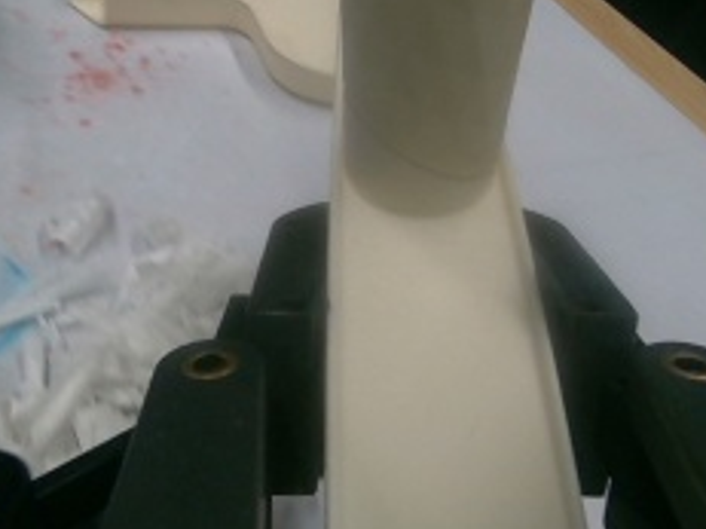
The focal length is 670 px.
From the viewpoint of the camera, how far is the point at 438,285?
0.293 ft

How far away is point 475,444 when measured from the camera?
76 millimetres

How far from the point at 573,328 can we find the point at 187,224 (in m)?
0.189

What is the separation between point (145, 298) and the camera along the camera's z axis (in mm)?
219

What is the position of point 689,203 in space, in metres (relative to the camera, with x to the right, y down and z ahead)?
(0.171, -0.031, 0.334)

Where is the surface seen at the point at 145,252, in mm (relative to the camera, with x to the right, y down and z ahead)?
(-72, -4, 233)

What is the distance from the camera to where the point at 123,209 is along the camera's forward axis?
0.244 meters

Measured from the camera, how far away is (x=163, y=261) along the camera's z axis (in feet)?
0.760

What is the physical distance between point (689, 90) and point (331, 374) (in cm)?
46.9

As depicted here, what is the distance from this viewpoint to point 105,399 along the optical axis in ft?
0.632

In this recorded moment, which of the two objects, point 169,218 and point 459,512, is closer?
point 459,512

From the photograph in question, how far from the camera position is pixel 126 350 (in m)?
0.205

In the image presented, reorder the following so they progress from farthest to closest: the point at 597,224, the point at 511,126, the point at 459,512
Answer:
1. the point at 511,126
2. the point at 597,224
3. the point at 459,512

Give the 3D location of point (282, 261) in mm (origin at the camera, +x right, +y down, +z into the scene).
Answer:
(-10, 0, 92)

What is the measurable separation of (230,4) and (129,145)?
4.31 inches

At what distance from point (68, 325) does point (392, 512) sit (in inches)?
6.44

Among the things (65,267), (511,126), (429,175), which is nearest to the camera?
(429,175)

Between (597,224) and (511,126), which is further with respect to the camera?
(511,126)

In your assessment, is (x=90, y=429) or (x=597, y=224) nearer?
(x=90, y=429)

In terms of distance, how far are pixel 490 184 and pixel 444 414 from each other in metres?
0.041

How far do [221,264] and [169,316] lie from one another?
28mm

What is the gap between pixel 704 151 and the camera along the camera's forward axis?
1.229ft

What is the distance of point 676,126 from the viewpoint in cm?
38.9
